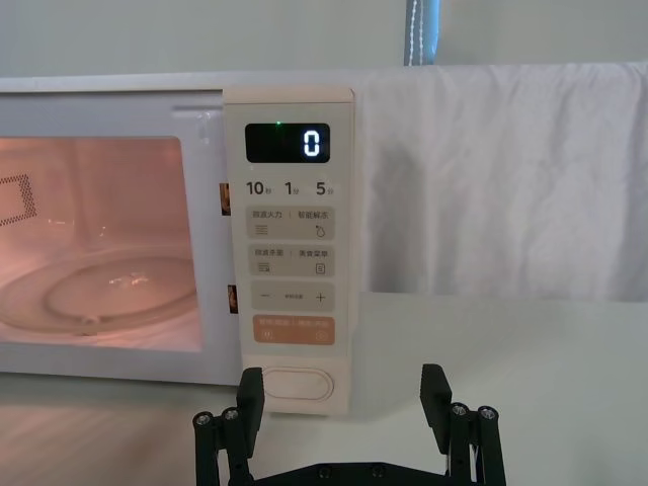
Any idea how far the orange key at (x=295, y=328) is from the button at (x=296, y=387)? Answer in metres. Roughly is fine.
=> Best guess: 0.05 meters.
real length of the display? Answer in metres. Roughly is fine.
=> Roughly 0.05 meters at its longest.
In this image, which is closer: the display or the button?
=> I'd say the display.
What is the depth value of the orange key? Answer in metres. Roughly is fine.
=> Its depth is about 0.29 meters.
